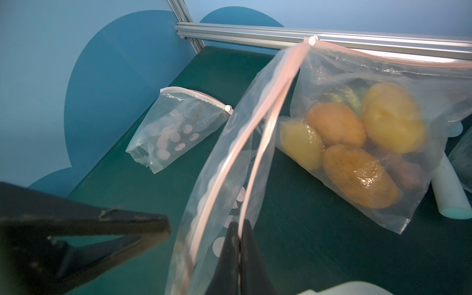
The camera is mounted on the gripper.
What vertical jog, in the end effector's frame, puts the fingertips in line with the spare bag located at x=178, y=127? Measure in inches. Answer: Shift 2.5 in down.
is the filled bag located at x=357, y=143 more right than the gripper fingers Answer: Yep
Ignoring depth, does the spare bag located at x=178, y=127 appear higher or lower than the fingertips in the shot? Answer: The spare bag located at x=178, y=127 is higher in the shot.
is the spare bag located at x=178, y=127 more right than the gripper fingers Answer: Nope
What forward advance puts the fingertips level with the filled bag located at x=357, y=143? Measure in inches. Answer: Roughly 5.5 in ahead of the tips.
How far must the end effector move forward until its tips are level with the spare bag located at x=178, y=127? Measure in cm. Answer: 30.1 cm.
